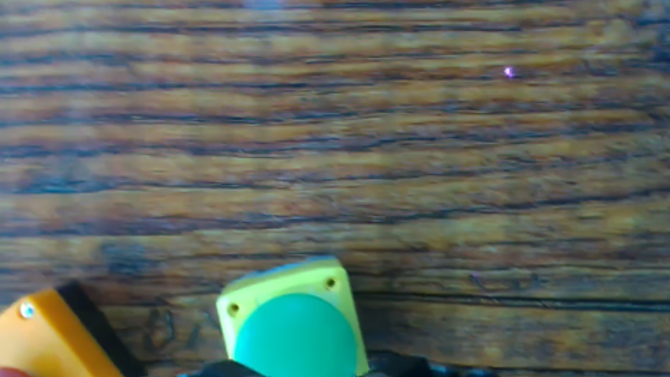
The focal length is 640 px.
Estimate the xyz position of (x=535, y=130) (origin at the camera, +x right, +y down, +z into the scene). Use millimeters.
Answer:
(127, -37, 405)

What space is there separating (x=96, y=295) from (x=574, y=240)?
0.301m

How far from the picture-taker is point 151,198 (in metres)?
0.395

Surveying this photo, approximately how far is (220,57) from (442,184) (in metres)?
0.160

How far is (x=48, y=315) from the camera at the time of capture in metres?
0.332

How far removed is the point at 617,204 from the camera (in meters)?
0.407

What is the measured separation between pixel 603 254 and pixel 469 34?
0.534ft

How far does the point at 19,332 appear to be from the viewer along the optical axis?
0.328 meters

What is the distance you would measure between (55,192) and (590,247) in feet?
1.101

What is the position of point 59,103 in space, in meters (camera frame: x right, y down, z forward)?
(-0.169, -0.052, 0.392)

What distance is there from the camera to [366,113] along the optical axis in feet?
1.314

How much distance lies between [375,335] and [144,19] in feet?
0.800

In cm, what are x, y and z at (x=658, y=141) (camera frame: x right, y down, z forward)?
(20.5, -3.0, 40.9)

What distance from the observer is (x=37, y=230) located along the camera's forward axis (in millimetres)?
392

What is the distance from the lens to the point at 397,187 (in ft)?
1.317

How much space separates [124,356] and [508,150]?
10.61 inches

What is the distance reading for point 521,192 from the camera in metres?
0.405

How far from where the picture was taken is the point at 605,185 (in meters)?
0.407
